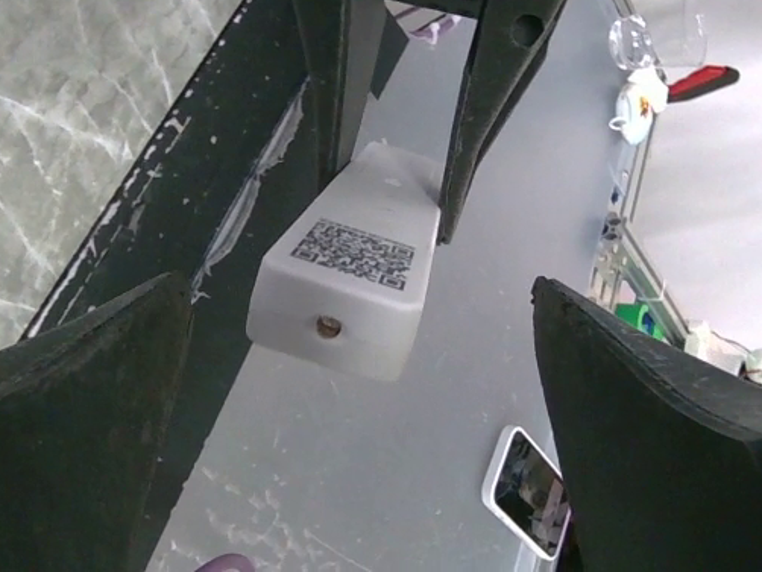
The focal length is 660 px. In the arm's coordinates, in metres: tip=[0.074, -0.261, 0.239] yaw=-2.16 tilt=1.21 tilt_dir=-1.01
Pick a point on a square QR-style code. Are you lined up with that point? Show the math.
Square QR-style code: at (345, 249)
Where the gripper would land, going straight down: (358, 288)
Gap right in the image ≈ -0.003 m
Gap up in the image ≈ 0.009 m
Image right, in the arm's axes = (cos(yaw), sin(yaw)) = (cos(-2.16), sin(-2.16)) = (-0.556, -0.831)
Image up, in the arm's axes = (-sin(yaw), cos(yaw)) = (0.831, -0.556)
Move = gap right * image right + gap up * image up = -0.003 * (-0.556, -0.831) + 0.009 * (0.831, -0.556) = (0.009, -0.003) m
New position = tip + move = (0.074, -0.261) + (0.009, -0.003) = (0.083, -0.264) m
Distance to move = sqrt(0.009^2 + (-0.003)^2) = 0.009 m
Lined up (within 0.02 m)? 0.009 < 0.02, so yes
